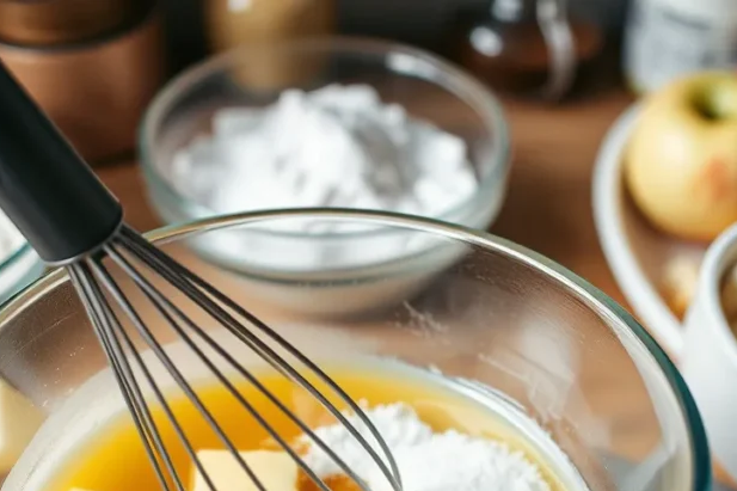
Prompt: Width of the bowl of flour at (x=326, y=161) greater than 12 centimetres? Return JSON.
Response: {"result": true}

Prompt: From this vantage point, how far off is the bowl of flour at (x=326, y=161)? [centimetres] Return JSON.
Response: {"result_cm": 79.2}

